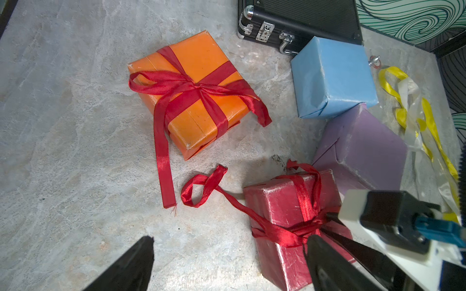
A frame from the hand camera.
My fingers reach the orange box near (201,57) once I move 2 in left, 4 in up and 8 in forward.
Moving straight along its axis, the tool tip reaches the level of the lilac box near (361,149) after 8 in.
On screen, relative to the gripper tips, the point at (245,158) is higher.
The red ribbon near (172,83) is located 8 in from the end effector's fingertips.
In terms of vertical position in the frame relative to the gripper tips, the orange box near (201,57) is further up.
